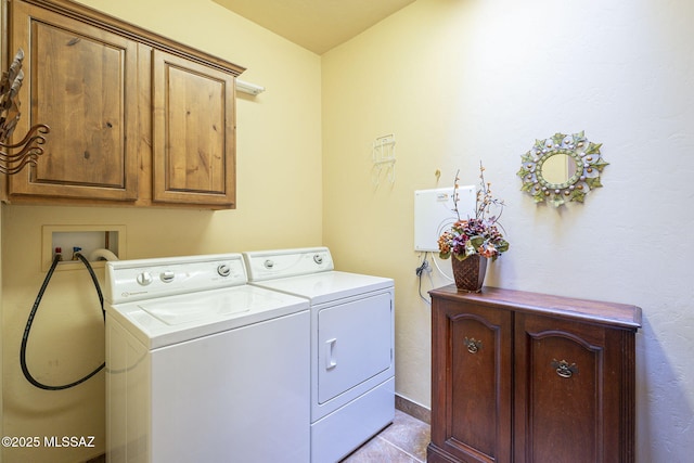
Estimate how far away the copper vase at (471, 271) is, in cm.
158.3
